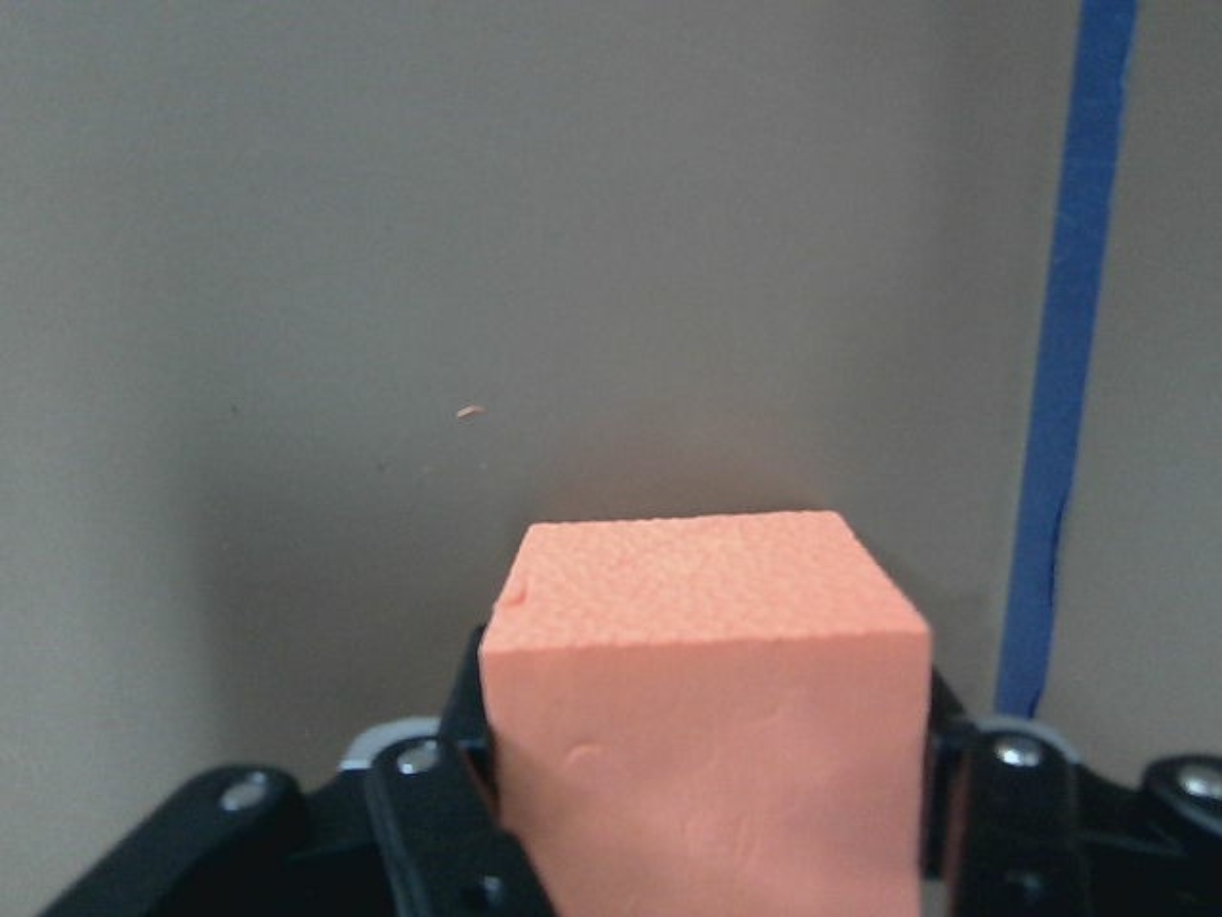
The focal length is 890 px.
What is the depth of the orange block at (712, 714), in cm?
11.6
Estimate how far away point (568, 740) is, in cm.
11.6
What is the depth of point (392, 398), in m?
0.164
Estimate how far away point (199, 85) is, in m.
0.153
